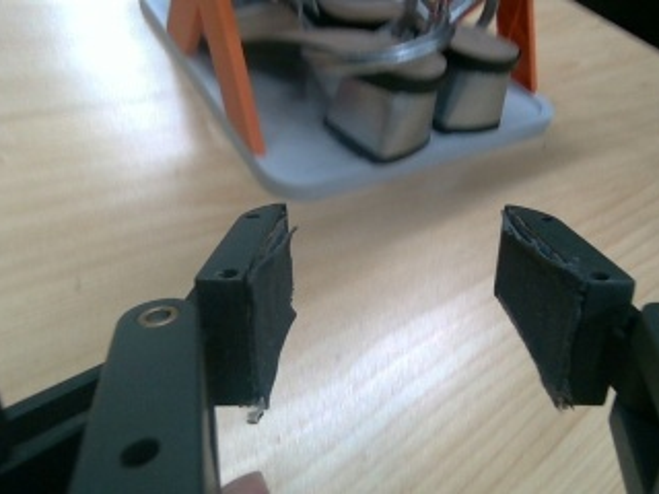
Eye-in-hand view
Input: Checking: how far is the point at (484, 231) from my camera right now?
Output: 24.7 centimeters
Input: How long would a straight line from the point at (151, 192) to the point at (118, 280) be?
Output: 5.5 centimeters
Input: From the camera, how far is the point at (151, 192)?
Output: 23.2 centimeters
